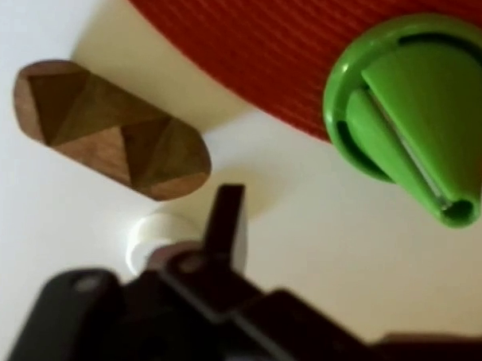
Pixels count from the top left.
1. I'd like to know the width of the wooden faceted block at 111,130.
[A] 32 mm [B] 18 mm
A
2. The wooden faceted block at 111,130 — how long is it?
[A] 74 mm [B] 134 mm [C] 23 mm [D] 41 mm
A
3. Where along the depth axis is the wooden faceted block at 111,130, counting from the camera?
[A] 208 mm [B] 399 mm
A
